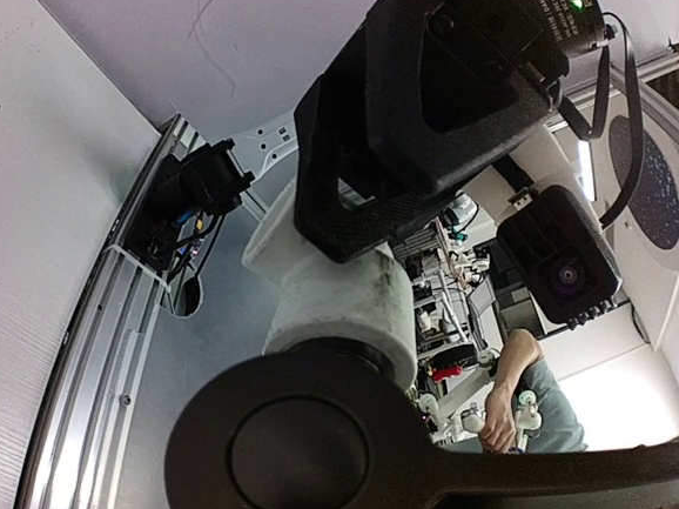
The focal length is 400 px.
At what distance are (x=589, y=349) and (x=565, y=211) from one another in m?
4.894

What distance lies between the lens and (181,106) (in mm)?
601

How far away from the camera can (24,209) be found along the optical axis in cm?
33.3

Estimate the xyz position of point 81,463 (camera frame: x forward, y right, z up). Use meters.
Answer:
(0.289, -0.241, -0.202)

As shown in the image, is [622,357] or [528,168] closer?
[528,168]

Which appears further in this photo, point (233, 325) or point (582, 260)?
point (233, 325)

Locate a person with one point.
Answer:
[501, 417]

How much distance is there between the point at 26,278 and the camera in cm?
31.6

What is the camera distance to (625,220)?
10.863 feet

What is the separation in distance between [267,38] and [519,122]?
54.5 centimetres

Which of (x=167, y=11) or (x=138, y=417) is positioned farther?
(x=167, y=11)

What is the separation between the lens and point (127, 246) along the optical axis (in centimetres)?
44.6

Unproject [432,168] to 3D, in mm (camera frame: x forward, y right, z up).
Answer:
(76, 19, 17)

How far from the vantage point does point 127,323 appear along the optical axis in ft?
1.343

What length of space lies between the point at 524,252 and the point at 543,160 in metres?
0.039

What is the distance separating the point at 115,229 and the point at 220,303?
198mm

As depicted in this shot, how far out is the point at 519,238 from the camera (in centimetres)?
14.8

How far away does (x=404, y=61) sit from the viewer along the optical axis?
3.35 inches
